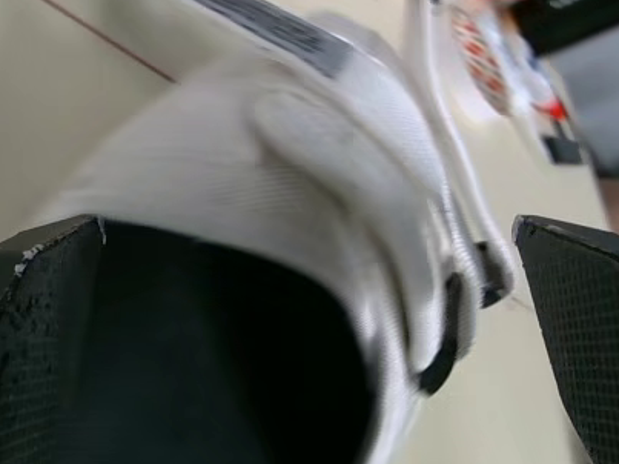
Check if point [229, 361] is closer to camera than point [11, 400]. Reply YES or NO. NO
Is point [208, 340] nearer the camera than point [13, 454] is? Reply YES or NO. NO
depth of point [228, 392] approx. 13 centimeters
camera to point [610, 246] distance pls approx. 8 centimeters
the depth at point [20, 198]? approx. 12 centimeters
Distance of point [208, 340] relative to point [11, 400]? approx. 6 centimeters
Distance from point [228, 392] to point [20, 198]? approx. 6 centimeters
